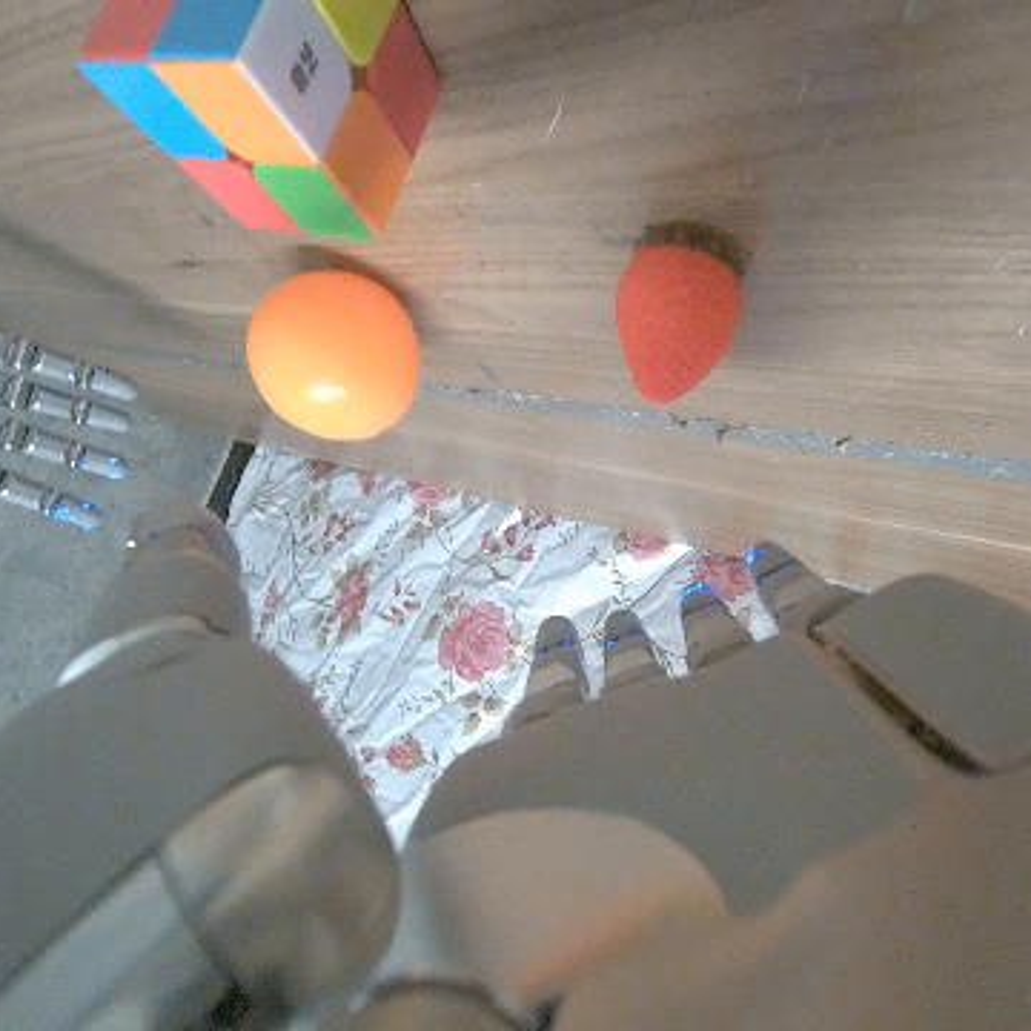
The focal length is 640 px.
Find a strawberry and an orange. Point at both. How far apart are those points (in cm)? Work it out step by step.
Strawberry: at (677, 316), depth ≈ 19.4 cm
Orange: at (336, 350), depth ≈ 27.7 cm
Offset in the image plane ≈ 13.8 cm
Depth offset = 27.7 − 19.4 = 8.3 cm
Distance = √(offset in the image plane² + depth offset²) = √(13.8² + 8.3²) = 16.1 cm
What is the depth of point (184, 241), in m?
0.338
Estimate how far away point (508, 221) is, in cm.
22.9
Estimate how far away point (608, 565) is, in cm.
63.6
